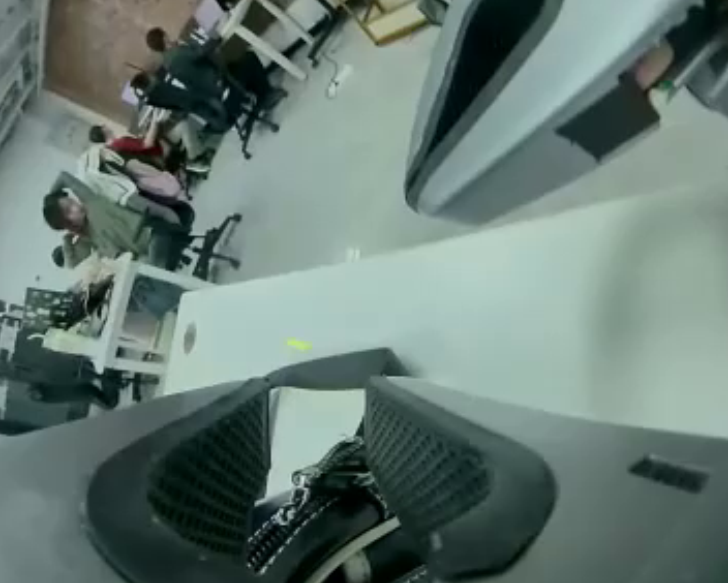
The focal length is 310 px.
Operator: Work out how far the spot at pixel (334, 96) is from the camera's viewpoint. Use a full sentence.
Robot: Relative to the camera, the spot at pixel (334, 96) sits at a depth of 1.82 m.
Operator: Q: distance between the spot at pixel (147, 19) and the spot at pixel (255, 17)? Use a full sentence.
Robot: The spot at pixel (255, 17) lies at a distance from the spot at pixel (147, 19) of about 1.12 m.
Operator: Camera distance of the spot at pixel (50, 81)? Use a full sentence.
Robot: The camera sees the spot at pixel (50, 81) at a depth of 2.20 m.
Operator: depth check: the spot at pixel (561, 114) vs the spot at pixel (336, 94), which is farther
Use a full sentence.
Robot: Checking the spot at pixel (561, 114) against the spot at pixel (336, 94), the farther from the camera turns out to be the spot at pixel (336, 94).
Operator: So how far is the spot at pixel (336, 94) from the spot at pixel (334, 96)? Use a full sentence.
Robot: Going straight from the spot at pixel (336, 94) to the spot at pixel (334, 96) covers 0.02 m.
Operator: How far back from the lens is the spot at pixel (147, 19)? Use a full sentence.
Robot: Measured from the camera, the spot at pixel (147, 19) is 1.78 m away.
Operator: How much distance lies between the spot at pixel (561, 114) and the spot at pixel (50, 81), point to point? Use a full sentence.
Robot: The estimated distance from the spot at pixel (50, 81) to the spot at pixel (561, 114) is 5.22 m.
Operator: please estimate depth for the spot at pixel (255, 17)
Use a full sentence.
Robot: The spot at pixel (255, 17) has a depth from the camera of 1.92 m.
